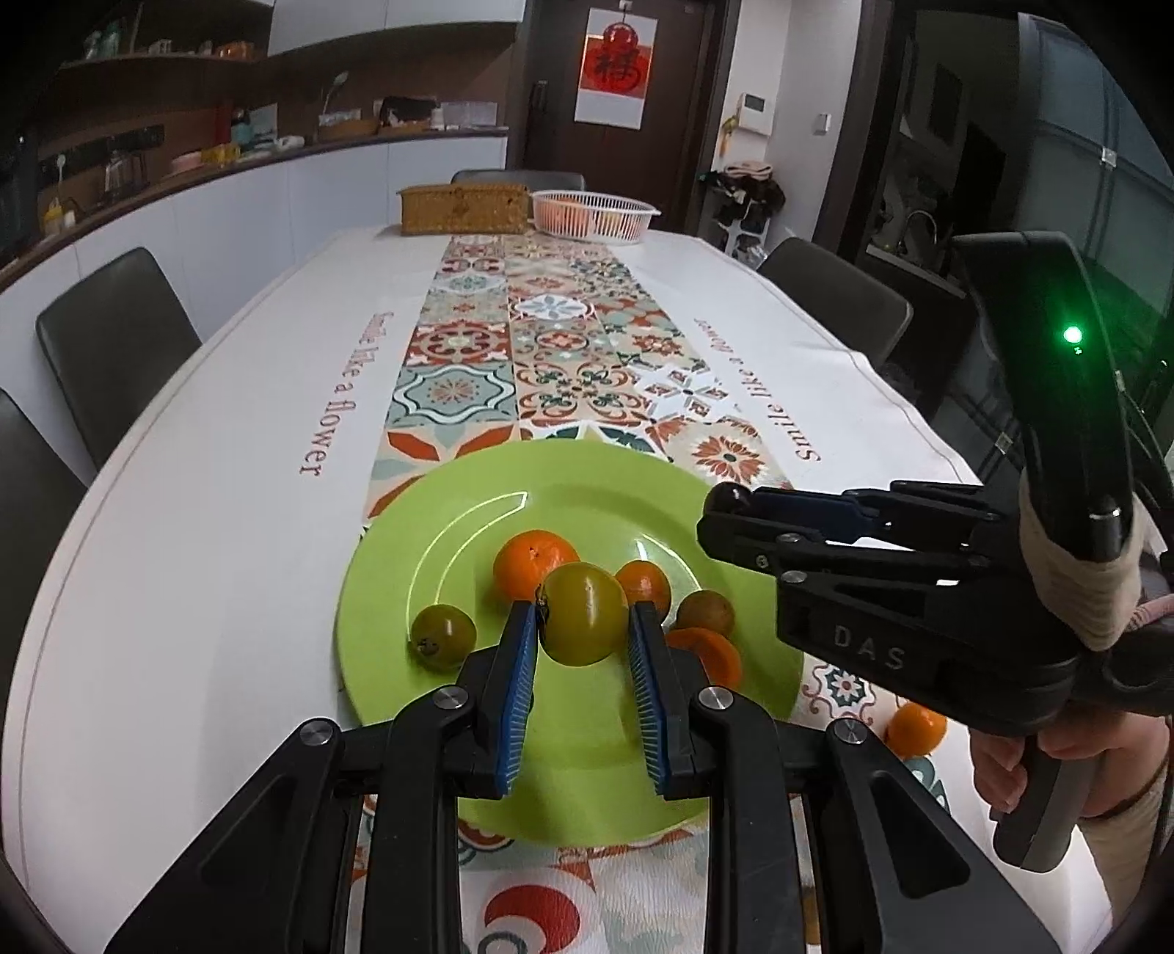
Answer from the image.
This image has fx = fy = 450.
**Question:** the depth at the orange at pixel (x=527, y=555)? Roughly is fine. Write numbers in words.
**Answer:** Nineteen centimetres.

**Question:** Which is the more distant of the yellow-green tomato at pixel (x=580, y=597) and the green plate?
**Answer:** The green plate.

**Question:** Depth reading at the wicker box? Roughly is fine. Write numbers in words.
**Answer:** Seventy-two centimetres.

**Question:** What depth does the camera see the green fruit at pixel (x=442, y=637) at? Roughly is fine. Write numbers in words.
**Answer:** Seventeen centimetres.

